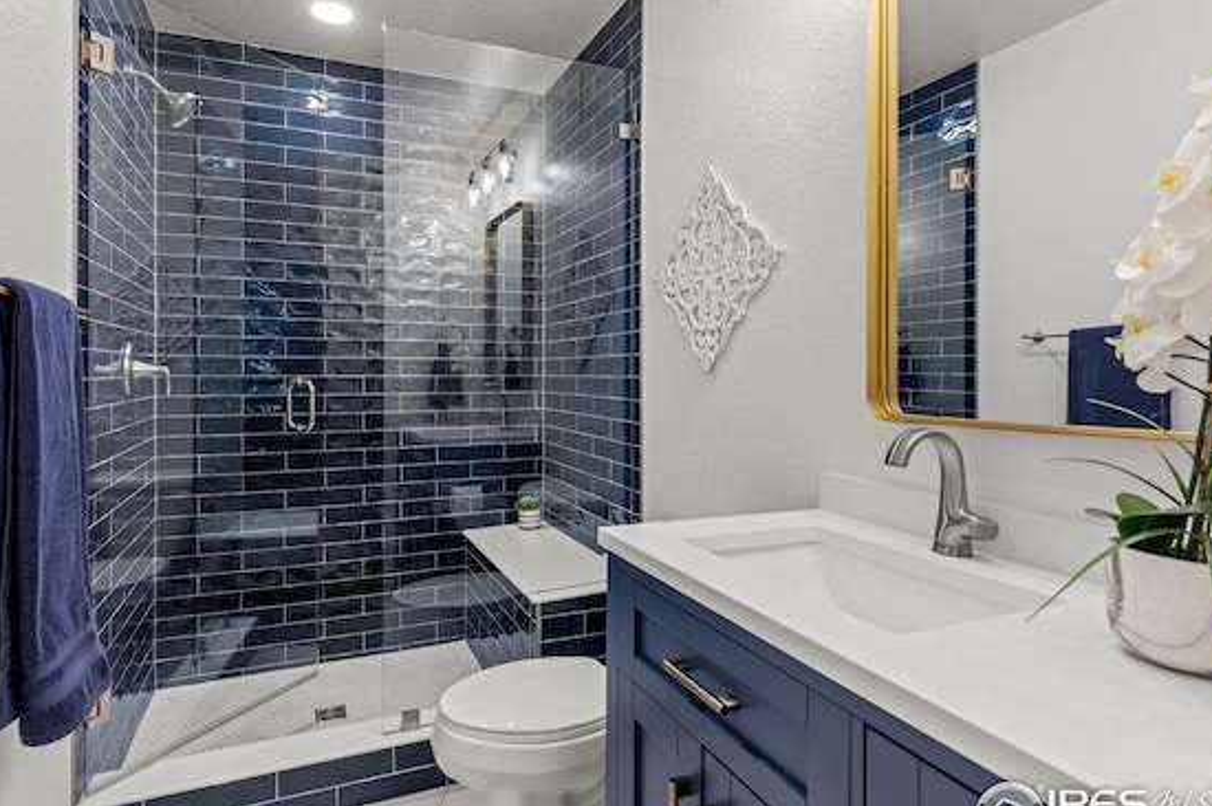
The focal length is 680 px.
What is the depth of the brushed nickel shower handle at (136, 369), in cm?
209.6
